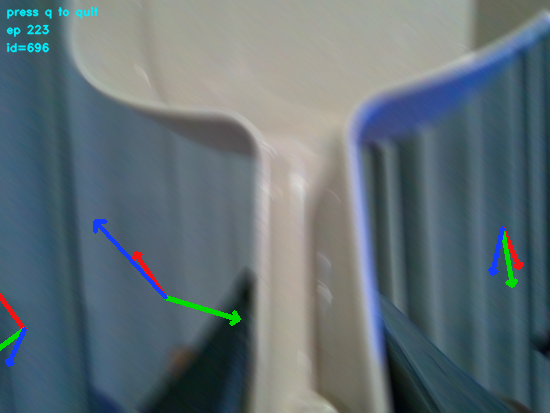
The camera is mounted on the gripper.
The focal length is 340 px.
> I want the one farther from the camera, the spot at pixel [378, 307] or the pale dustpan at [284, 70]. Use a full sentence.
Ranking the spot at pixel [378, 307] and the pale dustpan at [284, 70] by depth, the farther comes out as the pale dustpan at [284, 70].
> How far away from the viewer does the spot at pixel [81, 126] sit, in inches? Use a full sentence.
Seen from the camera, the spot at pixel [81, 126] lies at a depth of 23.8 inches.
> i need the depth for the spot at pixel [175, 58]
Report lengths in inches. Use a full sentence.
The distance between the lens and the spot at pixel [175, 58] is 7.8 inches.
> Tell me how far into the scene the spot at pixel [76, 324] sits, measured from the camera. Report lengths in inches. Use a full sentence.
The distance from the camera to the spot at pixel [76, 324] is 26.4 inches.
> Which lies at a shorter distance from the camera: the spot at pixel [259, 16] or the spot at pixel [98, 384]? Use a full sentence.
Depth-wise, of the spot at pixel [259, 16] and the spot at pixel [98, 384], the nearer is the spot at pixel [259, 16].
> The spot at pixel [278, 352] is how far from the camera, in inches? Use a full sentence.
The z-distance from the camera to the spot at pixel [278, 352] is 3.1 inches.
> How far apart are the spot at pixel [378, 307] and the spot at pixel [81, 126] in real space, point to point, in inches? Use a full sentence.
The direct distance between the spot at pixel [378, 307] and the spot at pixel [81, 126] works out to 25.9 inches.
